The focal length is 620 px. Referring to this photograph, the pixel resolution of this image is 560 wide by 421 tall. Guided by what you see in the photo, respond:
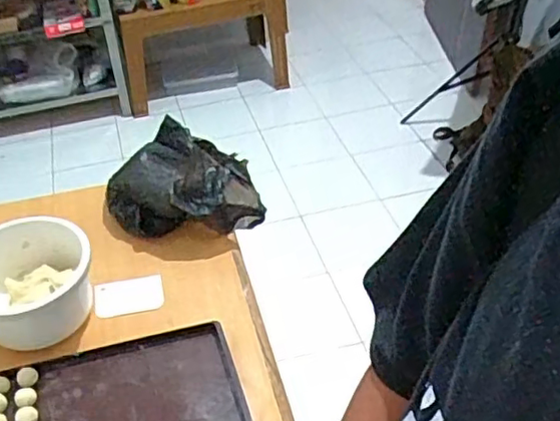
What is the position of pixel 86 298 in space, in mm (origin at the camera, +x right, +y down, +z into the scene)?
(-301, 136, 934)

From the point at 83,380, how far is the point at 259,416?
26.5cm

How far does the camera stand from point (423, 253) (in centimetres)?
42.8

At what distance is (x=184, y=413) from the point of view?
2.716ft

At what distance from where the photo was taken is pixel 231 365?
0.887 metres

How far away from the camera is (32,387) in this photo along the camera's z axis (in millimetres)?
855

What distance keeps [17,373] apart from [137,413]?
7.74 inches

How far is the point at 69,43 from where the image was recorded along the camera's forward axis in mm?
2684

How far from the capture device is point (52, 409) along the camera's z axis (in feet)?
2.701

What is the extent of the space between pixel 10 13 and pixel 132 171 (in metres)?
1.780

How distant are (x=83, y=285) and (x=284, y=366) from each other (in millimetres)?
1012

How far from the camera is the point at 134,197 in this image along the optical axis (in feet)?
3.592

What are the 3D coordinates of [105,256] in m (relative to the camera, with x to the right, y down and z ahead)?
(-0.387, 0.101, 1.342)

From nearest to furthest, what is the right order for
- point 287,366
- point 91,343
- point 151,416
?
point 151,416, point 91,343, point 287,366

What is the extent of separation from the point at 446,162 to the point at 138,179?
1778 mm

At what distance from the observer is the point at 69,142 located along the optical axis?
281.9 cm

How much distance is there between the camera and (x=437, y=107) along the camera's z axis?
112.34 inches

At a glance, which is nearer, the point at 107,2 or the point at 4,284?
the point at 4,284

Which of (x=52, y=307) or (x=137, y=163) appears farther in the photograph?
(x=137, y=163)

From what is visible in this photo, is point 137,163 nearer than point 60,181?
Yes

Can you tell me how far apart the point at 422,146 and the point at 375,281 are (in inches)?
87.46

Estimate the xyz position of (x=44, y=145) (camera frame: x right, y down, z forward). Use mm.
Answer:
(-1082, -300, 2780)

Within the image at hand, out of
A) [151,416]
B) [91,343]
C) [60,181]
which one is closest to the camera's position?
[151,416]
